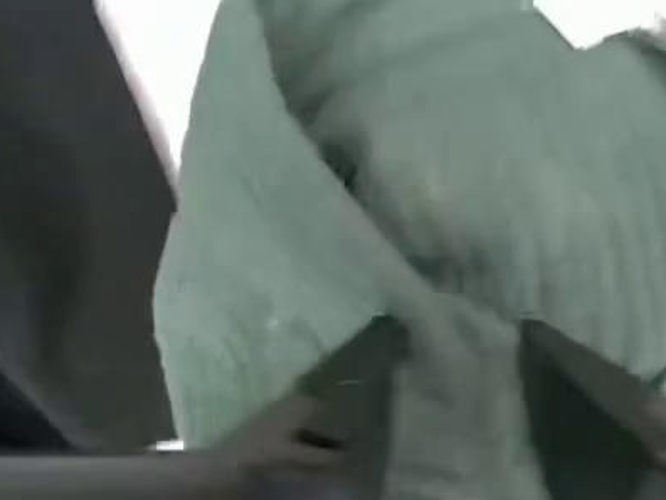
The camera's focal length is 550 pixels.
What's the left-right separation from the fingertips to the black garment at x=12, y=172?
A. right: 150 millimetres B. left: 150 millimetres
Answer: B. left: 150 millimetres
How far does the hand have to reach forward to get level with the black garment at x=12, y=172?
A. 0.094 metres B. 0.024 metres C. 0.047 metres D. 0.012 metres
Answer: A. 0.094 metres
